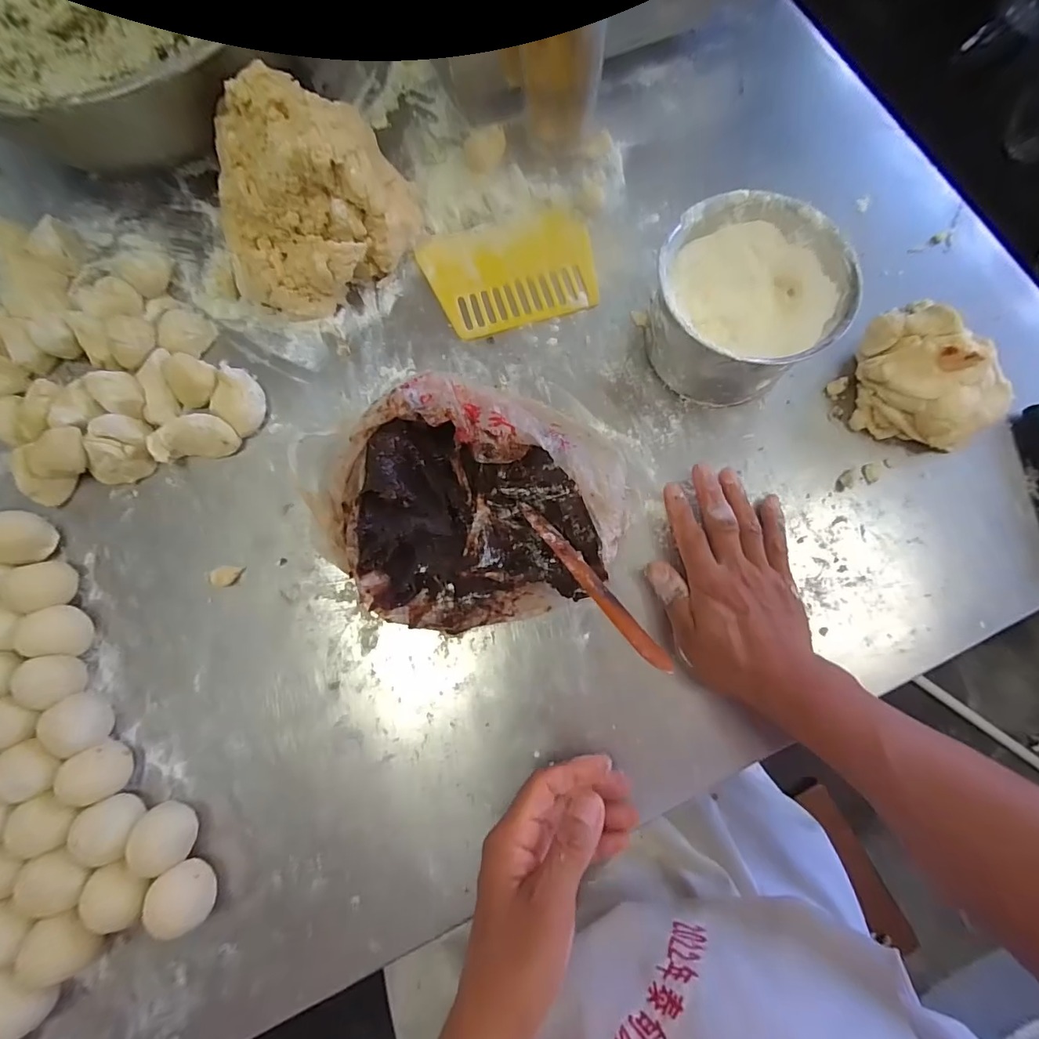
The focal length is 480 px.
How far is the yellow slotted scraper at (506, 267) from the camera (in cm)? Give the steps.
Edges: (431, 289), (592, 252)
Physical size ≈ 16.5 cm
Size in pixels = sqrt((592 - 431)^2 + (289 - 252)^2) = 165 px
Depth = focal length * physical size / size in pixels = 480 * 16.5 / 165 = 48.0 cm
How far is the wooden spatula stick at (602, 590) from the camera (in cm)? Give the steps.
Edges: (521, 503), (669, 672)
Physical size ≈ 16.1 cm
Size in pixels = sqrt((669 - 521)^2 + (672 - 503)^2) = 225 px
Depth = focal length * physical size / size in pixels = 480 * 16.1 / 225 = 34.3 cm
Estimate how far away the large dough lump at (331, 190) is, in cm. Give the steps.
Edges: (289, 75), (289, 319)
Physical size ≈ 22.1 cm
Size in pixels = 319 - 75 = 244 px
Depth = focal length * physical size / size in pixels = 480 * 22.1 / 244 = 43.5 cm
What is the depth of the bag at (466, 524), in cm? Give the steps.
Edges: (316, 505), (627, 505)
Physical size ≈ 25.3 cm
Size in pixels = 627 - 316 = 311 px
Depth = focal length * physical size / size in pixels = 480 * 25.3 / 311 = 39.0 cm
